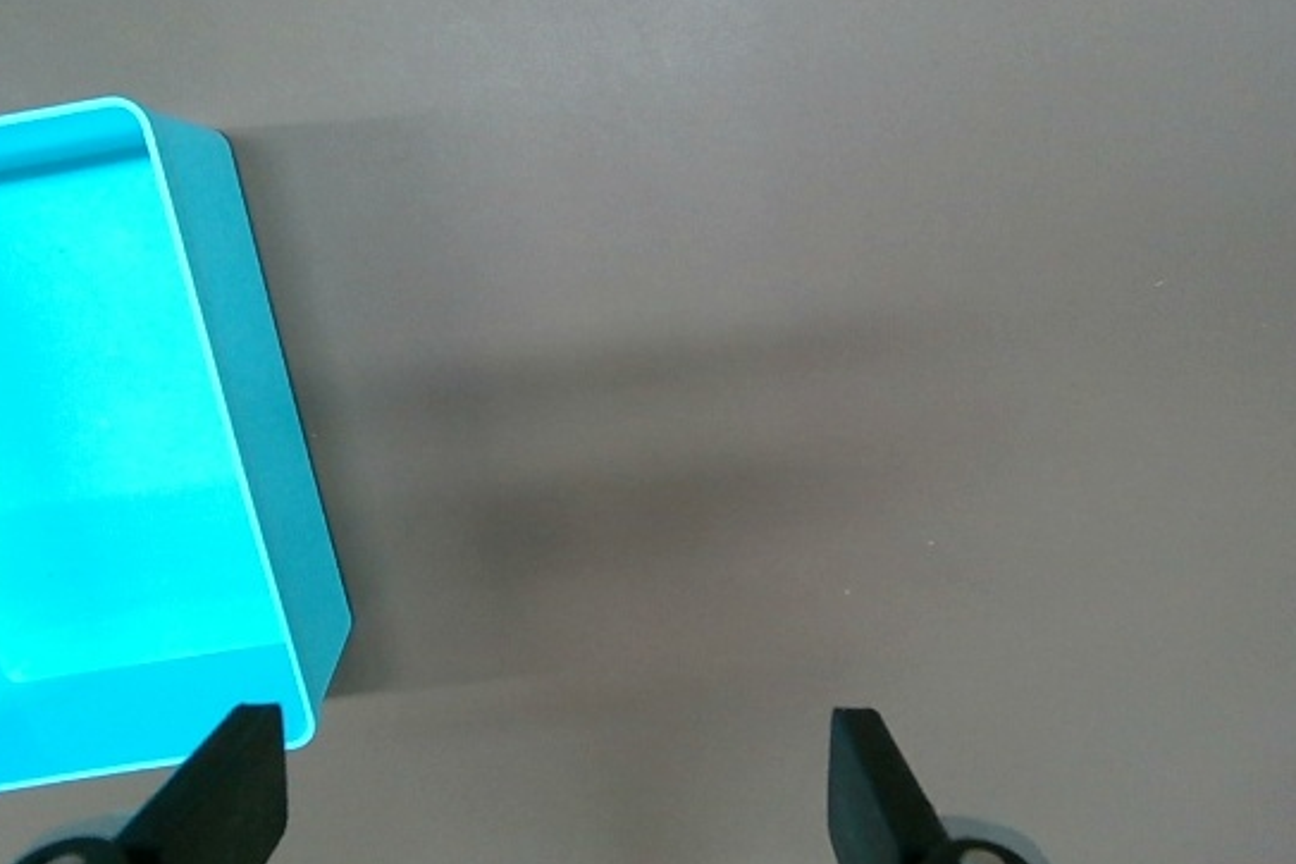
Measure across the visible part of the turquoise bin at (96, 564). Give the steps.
True size ~ 32.5 cm
Edge pixels: (9, 115), (111, 771)
Size in the image = sqrt((111 - 9)**2 + (771 - 115)**2) = 664 px
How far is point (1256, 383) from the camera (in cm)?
52.3
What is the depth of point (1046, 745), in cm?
57.9
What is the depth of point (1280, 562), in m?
0.550
